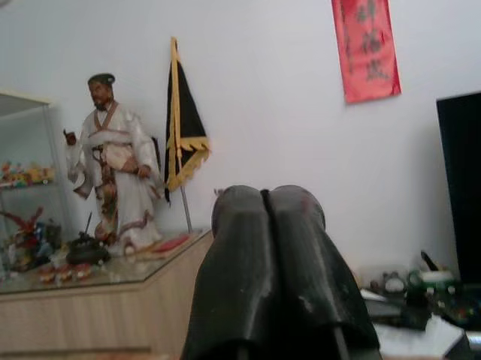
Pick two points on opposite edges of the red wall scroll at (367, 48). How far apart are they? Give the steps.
Physical span ≈ 19.1 cm
Endpoints: (338, 52), (393, 45)
Span in the image = √((393 − 338)² + (52 − 45)²) = 55 px
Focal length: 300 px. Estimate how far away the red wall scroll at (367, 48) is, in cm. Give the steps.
Distance from the camera = focal length × physical span ÷ span in the image = 300 × 19.1 ÷ 55 = 104.2 cm
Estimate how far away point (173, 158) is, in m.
1.295
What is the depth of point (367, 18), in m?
1.097
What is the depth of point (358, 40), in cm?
110.9
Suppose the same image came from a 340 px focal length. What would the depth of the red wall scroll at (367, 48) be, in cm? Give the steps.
Distance from the camera = focal length × physical span ÷ span in the image = 340 × 19.1 ÷ 55 = 118.1 cm
